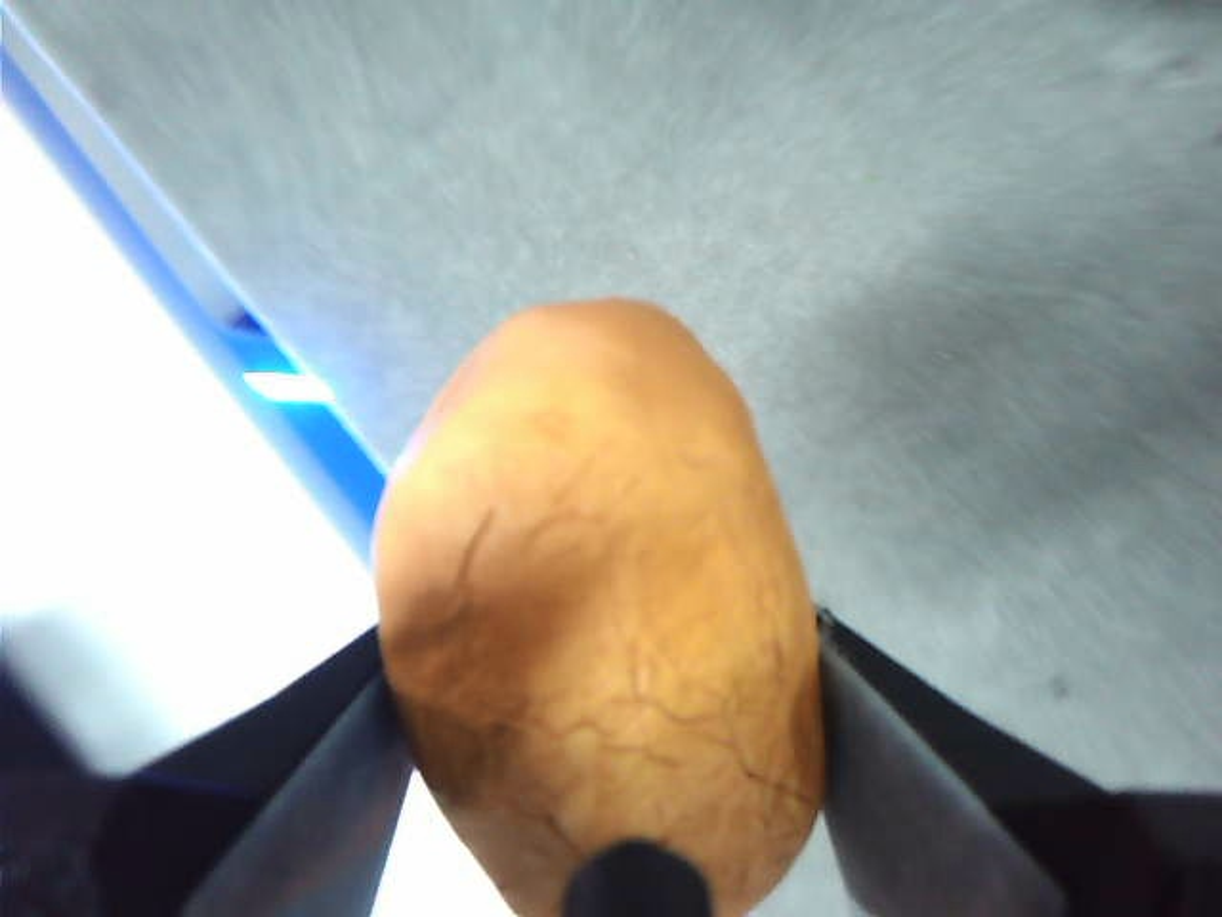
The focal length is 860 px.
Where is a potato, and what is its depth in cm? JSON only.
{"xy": [600, 650], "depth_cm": 8.8}
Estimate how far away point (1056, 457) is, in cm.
25.8
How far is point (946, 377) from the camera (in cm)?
25.9
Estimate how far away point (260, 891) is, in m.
0.076
